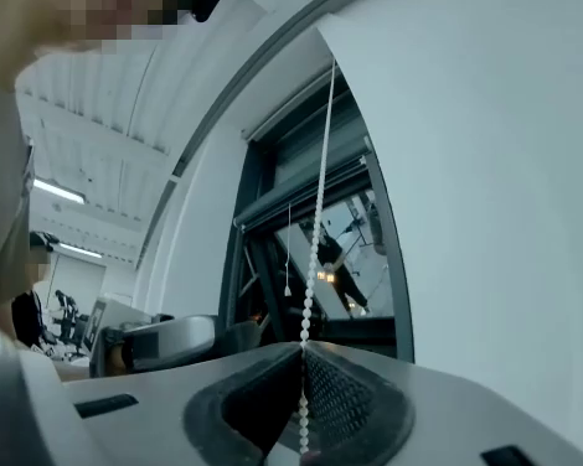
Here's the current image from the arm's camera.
more distant: the surface at <398, 180> or the surface at <201, 386>: the surface at <398, 180>
camera depth of the surface at <314, 81>: 86.8 cm
the surface at <143, 273> depth value: 261.6 cm
